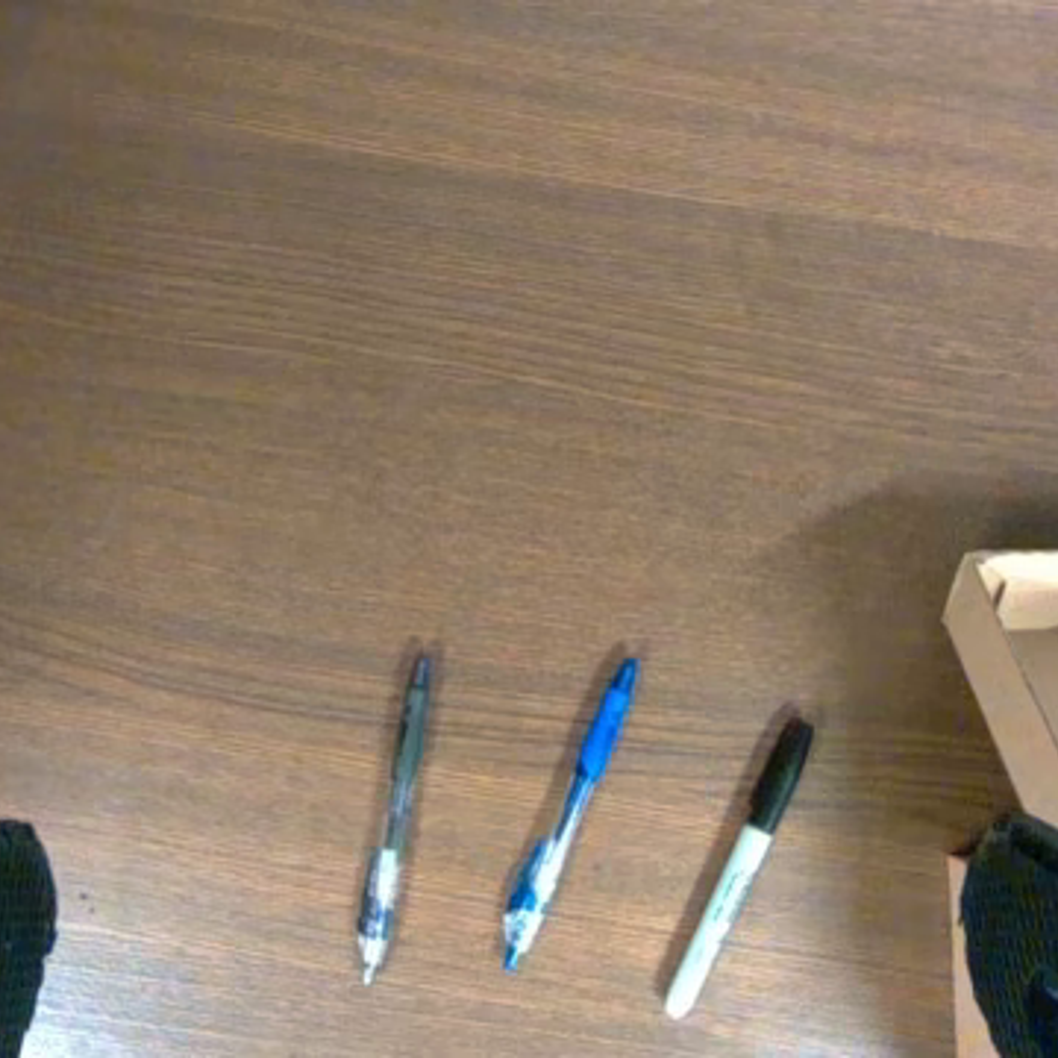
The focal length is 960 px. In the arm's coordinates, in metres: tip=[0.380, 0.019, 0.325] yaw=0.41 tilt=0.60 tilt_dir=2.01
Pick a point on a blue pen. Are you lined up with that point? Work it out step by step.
Blue pen: at (548, 862)
Where the gripper would land if lowered straight down: (528, 712)
Offset right in the image ≈ 0.009 m
Offset up in the image ≈ -0.064 m
Image right, in the arm's axes = (cos(yaw), sin(yaw)) = (cos(0.41), sin(0.41)) = (0.917, 0.399)
Image up, in the arm's axes = (-sin(yaw), cos(yaw)) = (-0.399, 0.917)
Move = offset right × image right + offset up × image up = 0.009 × (0.917, 0.399) + (-0.064) × (-0.399, 0.917) = (0.034, -0.055) m
New position = tip + move = (0.380, 0.019) + (0.034, -0.055) = (0.414, -0.036) m
Length of the move = √(0.034² + (-0.055)²) = 0.065 m
Lined up (within 0.02 m)? 0.065 ≥ 0.02, so no
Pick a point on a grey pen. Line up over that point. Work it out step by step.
Grey pen: at (389, 856)
Where the gripper would land if lowered straight down: (528, 712)
Offset right in the image ≈ -0.060 m
Offset up in the image ≈ -0.063 m
Image right, in the arm's axes = (cos(yaw), sin(yaw)) = (cos(0.41), sin(0.41)) = (0.917, 0.399)
Image up, in the arm's axes = (-sin(yaw), cos(yaw)) = (-0.399, 0.917)
Move = offset right × image right + offset up × image up = -0.060 × (0.917, 0.399) + (-0.063) × (-0.399, 0.917) = (-0.030, -0.082) m
New position = tip + move = (0.380, 0.019) + (-0.030, -0.082) = (0.350, -0.063) m
Length of the move = √((-0.030)² + (-0.082)²) = 0.087 m
Lined up to begin with (within 0.02 m)? 0.087 ≥ 0.02, so no
